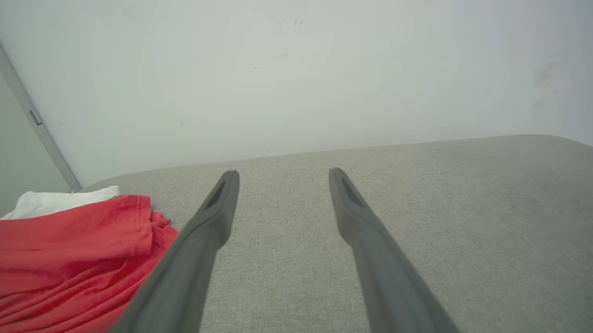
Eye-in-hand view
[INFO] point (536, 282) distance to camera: 0.20 metres.
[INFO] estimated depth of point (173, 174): 0.43 metres.
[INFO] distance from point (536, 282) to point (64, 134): 0.92 metres.
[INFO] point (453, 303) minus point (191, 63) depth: -0.33 metres.
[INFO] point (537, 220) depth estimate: 0.26 metres.
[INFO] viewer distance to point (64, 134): 0.56 metres.
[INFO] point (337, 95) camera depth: 0.58 metres.
